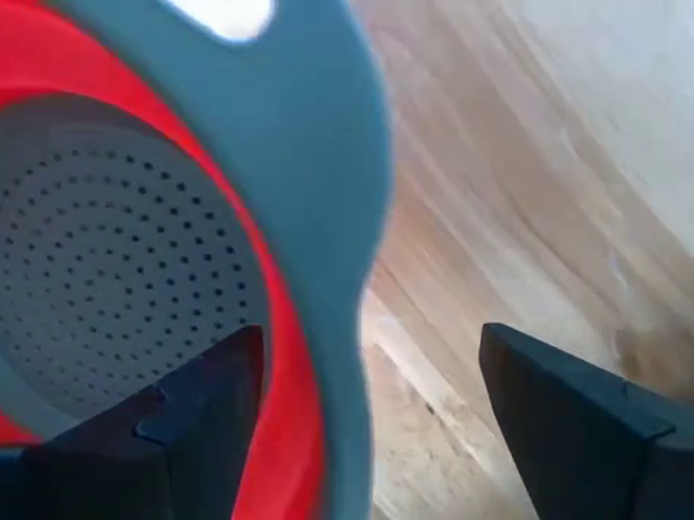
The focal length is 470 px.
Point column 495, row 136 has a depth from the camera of 146 mm.
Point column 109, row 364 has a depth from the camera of 186 mm.
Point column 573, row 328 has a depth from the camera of 159 mm.
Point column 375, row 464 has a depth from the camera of 186 mm.
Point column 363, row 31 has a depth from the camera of 143 mm.
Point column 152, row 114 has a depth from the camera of 150 mm.
